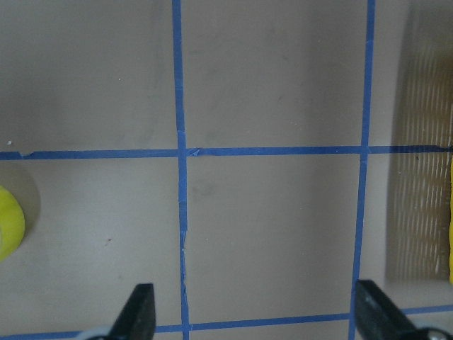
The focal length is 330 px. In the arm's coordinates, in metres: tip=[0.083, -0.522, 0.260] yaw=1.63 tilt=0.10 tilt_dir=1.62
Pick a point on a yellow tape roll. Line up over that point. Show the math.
Yellow tape roll: at (11, 214)
Spot straight below the gripper: (218, 197)
Error right in the picture ≈ -0.239 m
Error up in the picture ≈ -0.007 m
Picture right, in the arm's axes = (cos(yaw), sin(yaw)) = (cos(1.63), sin(1.63)) = (-0.059, 0.998)
Picture up, in the arm's axes = (-sin(yaw), cos(yaw)) = (-0.998, -0.059)
Move = error right × picture right + error up × picture up = -0.239 × (-0.059, 0.998) + (-0.007) × (-0.998, -0.059) = (0.021, -0.238) m
Target = tip + move = (0.083, -0.522) + (0.021, -0.238) = (0.104, -0.760) m
Distance to move = √(0.021² + (-0.238)²) = 0.239 m
Already lined up (within 0.02 m)? 0.239 ≥ 0.02, so no
